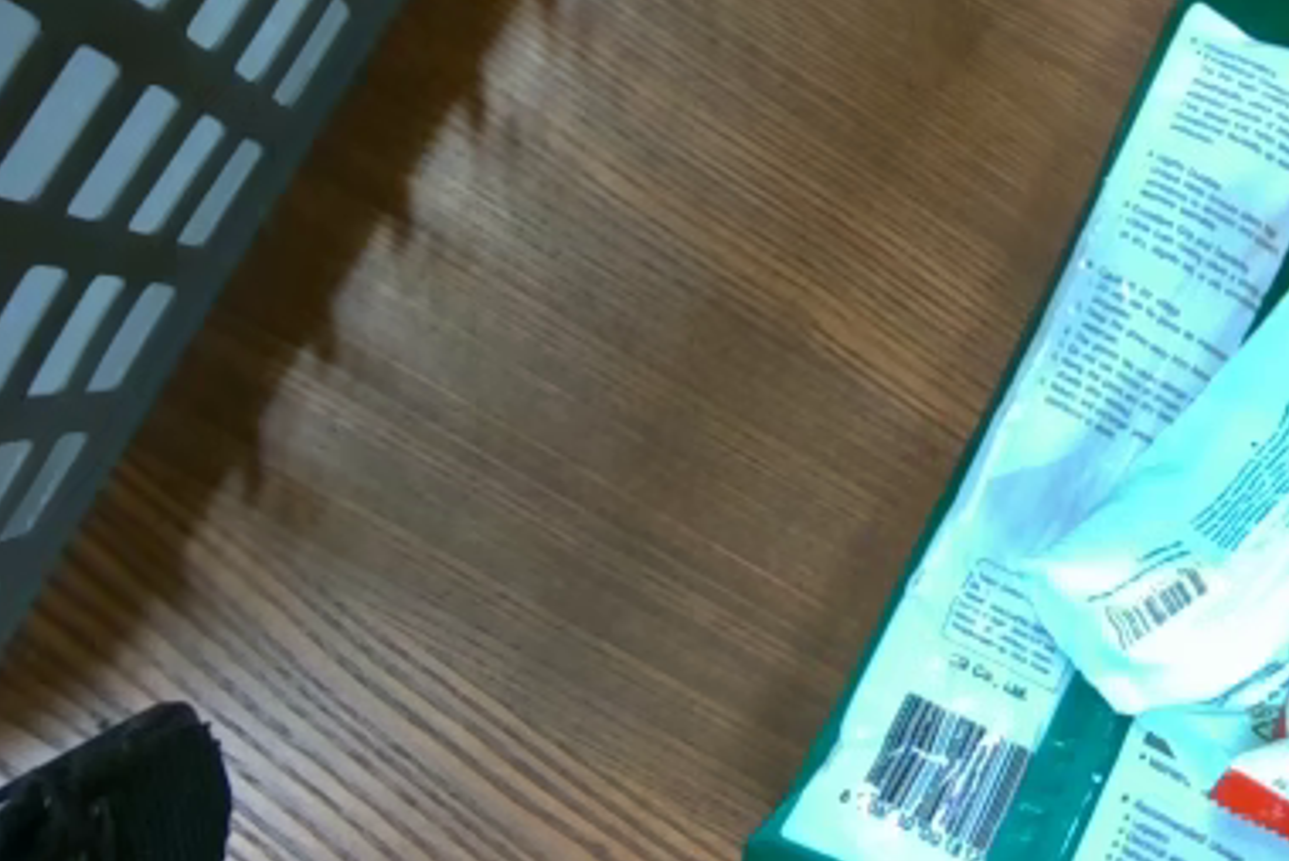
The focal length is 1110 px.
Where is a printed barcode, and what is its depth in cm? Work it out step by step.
Position in the image: (943, 781)
Opposite edges: (880, 746), (1005, 809)
Size in the image = sqrt((1005 - 880)^2 + (809 - 746)^2) = 140 px
Actual size: about 3.5 cm
Distance = focal length * actual size / size in the image = 1110 * 3.5 / 140 = 27.8 cm
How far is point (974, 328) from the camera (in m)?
0.295
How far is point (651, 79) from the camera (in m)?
0.295
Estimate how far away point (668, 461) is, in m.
0.289
